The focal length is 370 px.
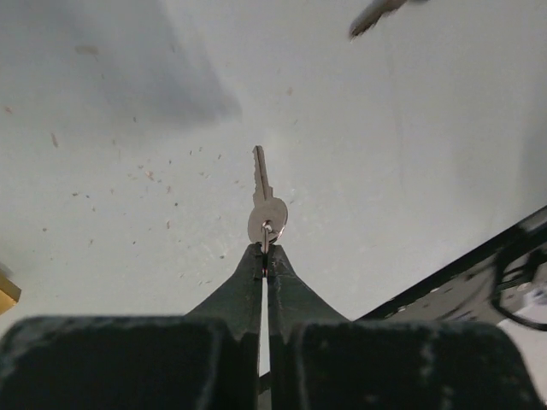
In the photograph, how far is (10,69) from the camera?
126 millimetres

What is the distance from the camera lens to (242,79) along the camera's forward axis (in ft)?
0.52

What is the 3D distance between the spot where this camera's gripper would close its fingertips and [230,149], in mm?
55

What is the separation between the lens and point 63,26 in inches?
4.96

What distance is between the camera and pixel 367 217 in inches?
9.20

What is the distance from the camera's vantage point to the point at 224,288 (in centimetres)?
9.6

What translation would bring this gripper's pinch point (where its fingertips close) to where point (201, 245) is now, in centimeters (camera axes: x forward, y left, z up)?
(4.6, 3.6, -0.2)

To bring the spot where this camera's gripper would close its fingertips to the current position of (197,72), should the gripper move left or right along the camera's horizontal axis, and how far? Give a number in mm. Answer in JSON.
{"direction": "left", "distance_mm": 29}

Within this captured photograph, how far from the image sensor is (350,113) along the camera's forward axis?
18.9cm

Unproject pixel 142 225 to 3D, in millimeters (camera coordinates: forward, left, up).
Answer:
(177, 63, -10)

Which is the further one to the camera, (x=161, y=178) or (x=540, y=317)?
(x=540, y=317)

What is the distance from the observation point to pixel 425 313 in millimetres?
319

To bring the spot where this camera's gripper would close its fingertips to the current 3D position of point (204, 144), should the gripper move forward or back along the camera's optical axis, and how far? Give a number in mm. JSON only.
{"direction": "forward", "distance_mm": 19}

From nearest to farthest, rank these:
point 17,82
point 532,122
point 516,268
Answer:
point 17,82
point 532,122
point 516,268

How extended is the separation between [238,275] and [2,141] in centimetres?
10.7

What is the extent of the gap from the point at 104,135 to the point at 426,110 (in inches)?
6.62

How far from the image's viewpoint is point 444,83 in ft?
0.66

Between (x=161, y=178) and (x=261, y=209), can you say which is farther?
(x=161, y=178)

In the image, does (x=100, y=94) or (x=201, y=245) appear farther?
(x=201, y=245)

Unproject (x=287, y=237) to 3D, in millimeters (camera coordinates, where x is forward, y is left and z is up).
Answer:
(216, -8, -19)

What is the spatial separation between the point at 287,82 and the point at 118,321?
0.15 metres

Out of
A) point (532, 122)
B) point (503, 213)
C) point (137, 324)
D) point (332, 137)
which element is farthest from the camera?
point (503, 213)

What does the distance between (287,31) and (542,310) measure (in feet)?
1.41

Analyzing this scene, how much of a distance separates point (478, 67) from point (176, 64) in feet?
0.54

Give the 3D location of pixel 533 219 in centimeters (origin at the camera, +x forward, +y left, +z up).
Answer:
(31.3, -22.2, -1.2)

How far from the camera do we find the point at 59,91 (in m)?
0.14

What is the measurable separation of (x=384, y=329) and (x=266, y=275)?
0.249 ft
